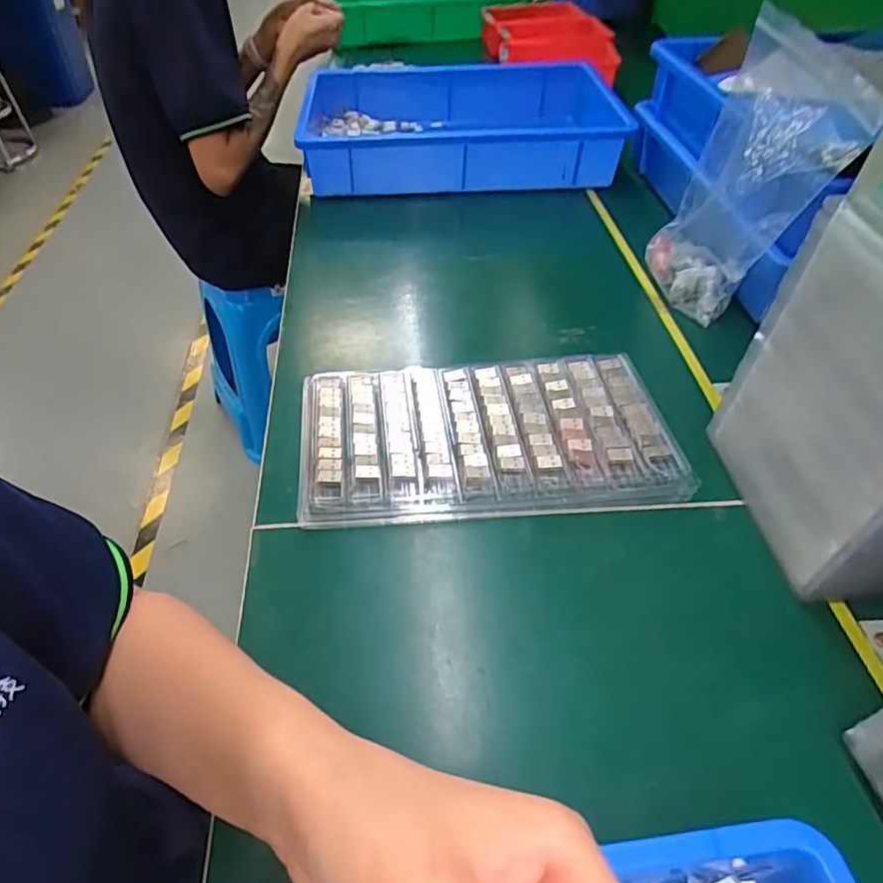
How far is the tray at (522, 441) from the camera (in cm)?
48.5
